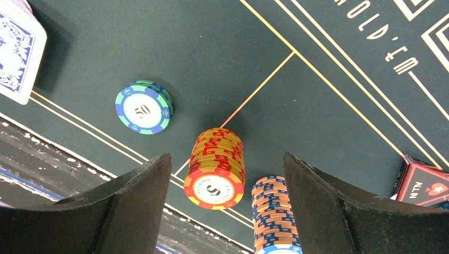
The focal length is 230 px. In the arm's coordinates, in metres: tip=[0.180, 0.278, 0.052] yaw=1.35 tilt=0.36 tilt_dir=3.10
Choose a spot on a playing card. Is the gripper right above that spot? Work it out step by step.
Playing card: at (22, 32)
Where the gripper would land: (225, 170)
Offset right in the picture ~ -0.124 m
Offset up in the picture ~ 0.081 m
Picture right, in the arm's axes = (cos(yaw), sin(yaw)) = (cos(1.35), sin(1.35)) = (0.219, 0.976)
Picture up, in the arm's axes = (-sin(yaw), cos(yaw)) = (-0.976, 0.219)
Move = offset right * picture right + offset up * picture up = -0.124 * (0.219, 0.976) + 0.081 * (-0.976, 0.219) = (-0.106, -0.103) m
Target = tip + move = (0.180, 0.278) + (-0.106, -0.103) = (0.074, 0.175) m
Distance to move = sqrt((-0.106)**2 + (-0.103)**2) = 0.148 m
Lined up (within 0.02 m)? 0.148 >= 0.02, so no
